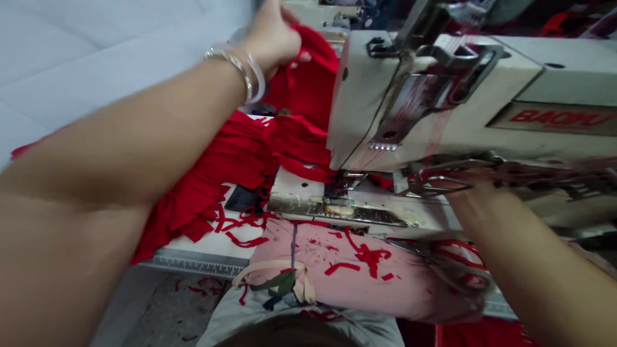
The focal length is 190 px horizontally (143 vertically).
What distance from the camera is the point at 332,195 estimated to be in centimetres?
28.1

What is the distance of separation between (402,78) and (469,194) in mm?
197

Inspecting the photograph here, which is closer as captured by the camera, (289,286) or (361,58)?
(361,58)

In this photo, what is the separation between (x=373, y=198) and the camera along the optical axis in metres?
0.283

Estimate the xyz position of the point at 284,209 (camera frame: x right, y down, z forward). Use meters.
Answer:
(-0.033, 0.066, 0.259)

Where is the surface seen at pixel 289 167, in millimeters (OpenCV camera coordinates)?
(-30, -12, 295)

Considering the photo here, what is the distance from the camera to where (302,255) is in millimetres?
292

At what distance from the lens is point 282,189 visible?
282mm

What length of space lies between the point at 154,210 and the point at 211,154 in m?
0.165

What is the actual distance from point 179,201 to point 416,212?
1.171 feet

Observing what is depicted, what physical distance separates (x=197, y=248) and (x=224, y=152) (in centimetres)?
23.5

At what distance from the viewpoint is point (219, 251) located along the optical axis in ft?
0.962

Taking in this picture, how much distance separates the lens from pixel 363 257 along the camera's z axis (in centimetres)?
30.4

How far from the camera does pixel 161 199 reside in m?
0.283

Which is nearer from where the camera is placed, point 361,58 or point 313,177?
point 361,58

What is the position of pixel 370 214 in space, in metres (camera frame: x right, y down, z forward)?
(0.083, 0.074, 0.268)

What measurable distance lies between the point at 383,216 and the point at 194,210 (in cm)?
28.6

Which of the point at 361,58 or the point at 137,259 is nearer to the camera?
the point at 361,58

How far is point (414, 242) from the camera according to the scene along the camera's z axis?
338 mm

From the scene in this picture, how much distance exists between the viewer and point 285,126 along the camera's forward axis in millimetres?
300

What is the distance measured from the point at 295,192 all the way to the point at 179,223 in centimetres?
19.7
